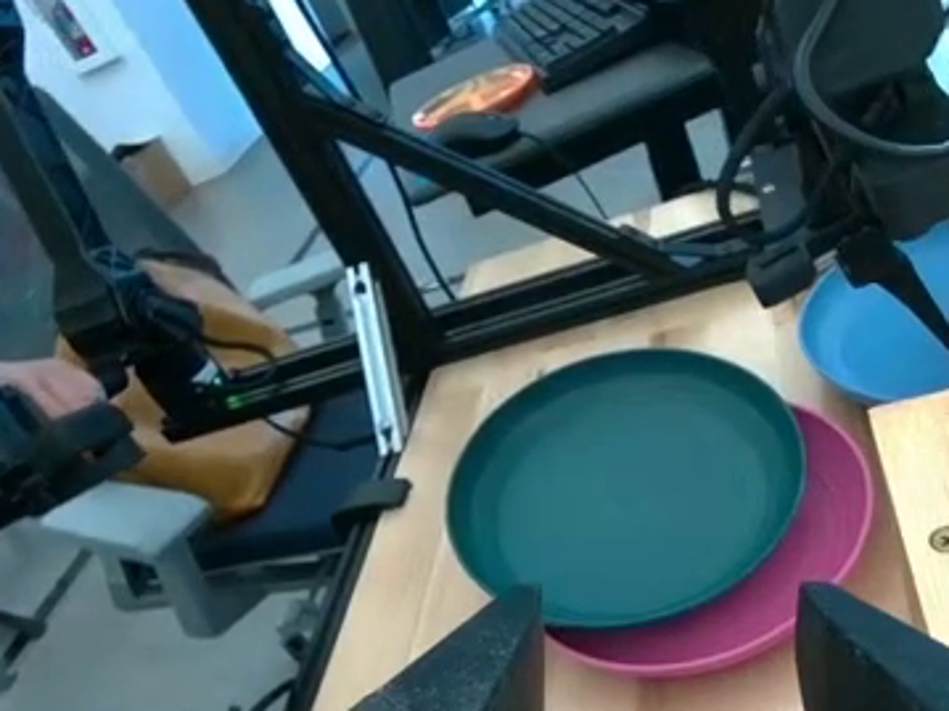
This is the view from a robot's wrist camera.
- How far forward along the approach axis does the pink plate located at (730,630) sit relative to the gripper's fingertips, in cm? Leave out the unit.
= 26
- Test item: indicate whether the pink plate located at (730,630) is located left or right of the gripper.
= right
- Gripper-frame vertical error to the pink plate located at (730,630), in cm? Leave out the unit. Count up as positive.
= -16
